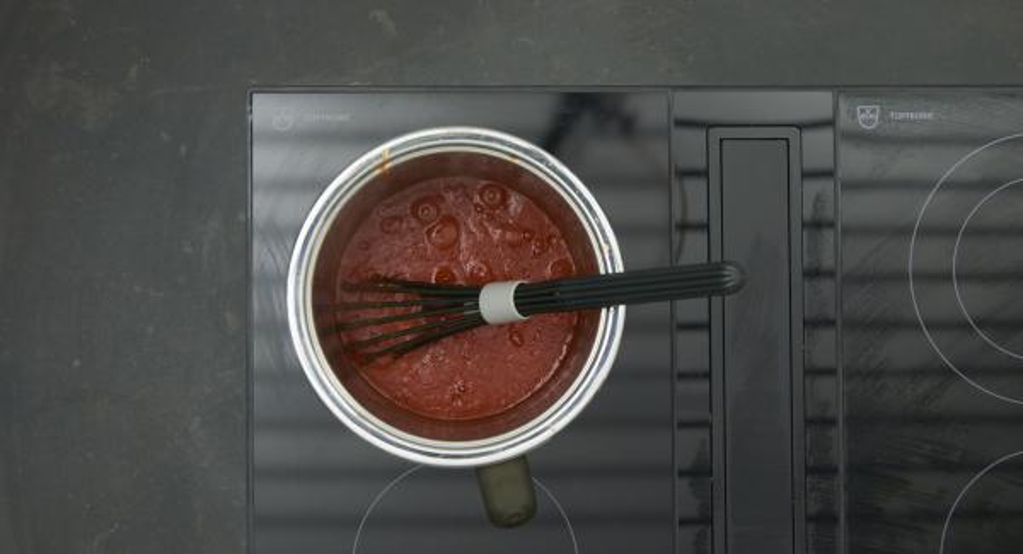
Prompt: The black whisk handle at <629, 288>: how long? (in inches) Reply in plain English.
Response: Roughly 5.4 inches.

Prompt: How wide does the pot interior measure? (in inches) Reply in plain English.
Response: Around 7.6 inches, I'd say.

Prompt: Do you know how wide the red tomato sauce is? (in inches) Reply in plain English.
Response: The red tomato sauce: about 6.6 inches.

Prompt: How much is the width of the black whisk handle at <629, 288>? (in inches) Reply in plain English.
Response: I'd say 0.8 inches.

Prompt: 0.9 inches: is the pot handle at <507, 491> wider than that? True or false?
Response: true

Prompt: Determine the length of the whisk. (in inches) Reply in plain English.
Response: It's about 10.9 inches long.

